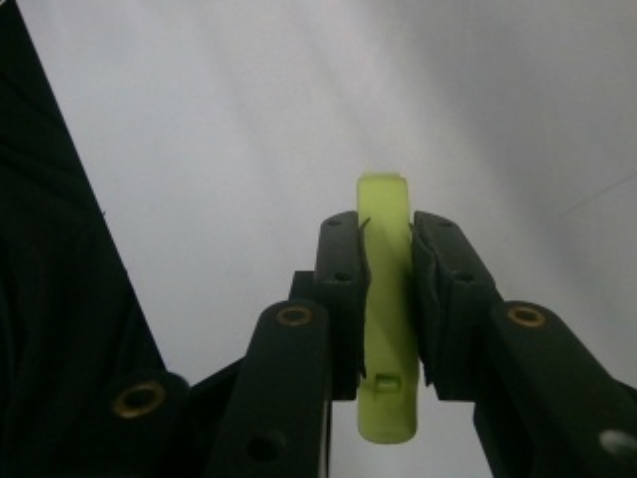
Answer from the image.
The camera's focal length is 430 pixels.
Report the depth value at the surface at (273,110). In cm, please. 24.0
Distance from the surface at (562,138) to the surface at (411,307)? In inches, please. 6.5
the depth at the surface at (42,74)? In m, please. 0.318
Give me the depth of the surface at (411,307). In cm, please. 8.8
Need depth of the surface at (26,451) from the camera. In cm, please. 27.6
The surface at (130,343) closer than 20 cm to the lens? Nope.
